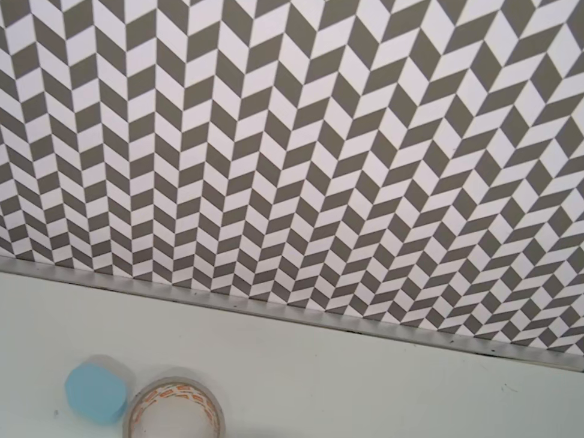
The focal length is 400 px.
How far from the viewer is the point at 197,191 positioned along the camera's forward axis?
418mm

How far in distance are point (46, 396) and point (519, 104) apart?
48.9cm

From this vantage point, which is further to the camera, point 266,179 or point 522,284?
point 522,284

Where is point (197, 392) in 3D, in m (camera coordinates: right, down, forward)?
(-0.093, 0.160, 0.375)

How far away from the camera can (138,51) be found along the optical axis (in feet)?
1.072

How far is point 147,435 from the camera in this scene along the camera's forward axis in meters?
0.349

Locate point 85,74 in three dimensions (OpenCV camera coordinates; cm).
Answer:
(-18.1, -11.9, 33.4)

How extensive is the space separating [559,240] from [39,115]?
0.533 metres

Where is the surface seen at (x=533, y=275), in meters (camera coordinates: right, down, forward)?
(0.259, 0.059, 0.498)

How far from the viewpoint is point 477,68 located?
357 mm

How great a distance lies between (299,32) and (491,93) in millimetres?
165

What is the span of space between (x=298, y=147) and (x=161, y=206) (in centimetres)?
16.0

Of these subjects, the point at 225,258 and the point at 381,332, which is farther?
the point at 381,332

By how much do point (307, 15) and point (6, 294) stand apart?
0.410 m

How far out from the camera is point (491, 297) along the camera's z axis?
0.523 metres

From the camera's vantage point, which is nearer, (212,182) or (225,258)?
(212,182)

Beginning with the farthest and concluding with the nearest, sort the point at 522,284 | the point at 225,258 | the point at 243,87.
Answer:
the point at 522,284
the point at 225,258
the point at 243,87

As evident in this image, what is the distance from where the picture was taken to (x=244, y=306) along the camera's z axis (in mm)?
506

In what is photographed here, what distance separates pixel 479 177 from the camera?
42.1 cm

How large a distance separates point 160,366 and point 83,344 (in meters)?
0.086

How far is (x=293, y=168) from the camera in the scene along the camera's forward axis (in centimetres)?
40.6

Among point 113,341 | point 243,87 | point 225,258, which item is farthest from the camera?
point 225,258

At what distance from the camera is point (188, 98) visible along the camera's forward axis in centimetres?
35.5
